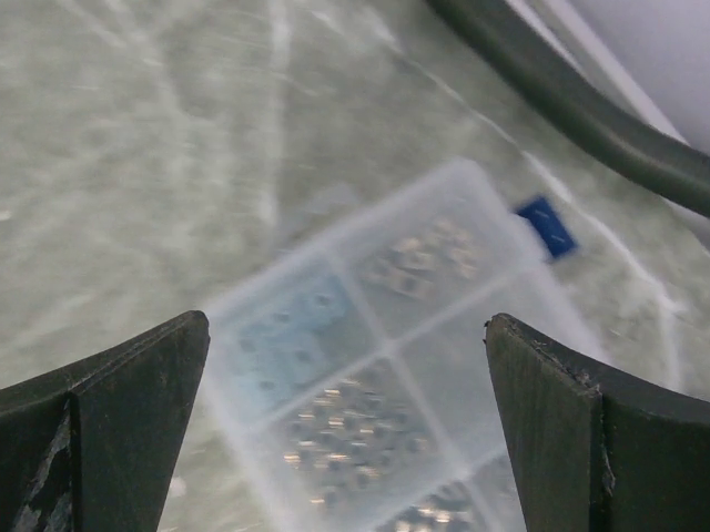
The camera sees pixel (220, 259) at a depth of 227 mm.
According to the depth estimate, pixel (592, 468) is 79 mm from the camera.
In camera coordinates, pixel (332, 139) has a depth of 234 mm.
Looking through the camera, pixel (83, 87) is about 241 mm away.
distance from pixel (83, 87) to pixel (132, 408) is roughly 203 mm
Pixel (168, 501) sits 212 mm from the camera.
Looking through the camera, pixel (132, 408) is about 103 mm away.
